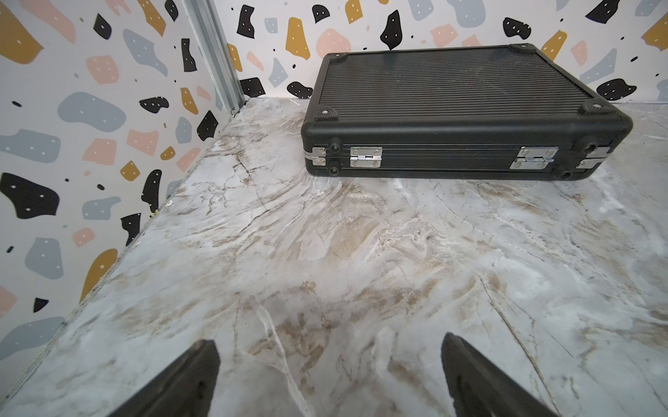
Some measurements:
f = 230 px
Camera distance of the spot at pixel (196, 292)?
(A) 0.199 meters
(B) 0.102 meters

A

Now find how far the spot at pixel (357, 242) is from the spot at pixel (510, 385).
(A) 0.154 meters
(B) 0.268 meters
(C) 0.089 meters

A

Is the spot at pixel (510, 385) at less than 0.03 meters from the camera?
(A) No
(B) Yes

A

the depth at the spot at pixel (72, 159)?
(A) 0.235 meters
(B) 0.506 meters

A

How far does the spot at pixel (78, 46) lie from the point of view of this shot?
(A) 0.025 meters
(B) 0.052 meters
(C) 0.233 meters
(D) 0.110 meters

C

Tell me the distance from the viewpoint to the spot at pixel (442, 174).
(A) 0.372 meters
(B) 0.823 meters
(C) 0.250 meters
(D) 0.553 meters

C

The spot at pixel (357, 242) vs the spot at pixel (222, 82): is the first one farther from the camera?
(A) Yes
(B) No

B

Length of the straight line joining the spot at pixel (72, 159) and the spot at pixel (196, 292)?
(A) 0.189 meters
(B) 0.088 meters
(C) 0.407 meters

A

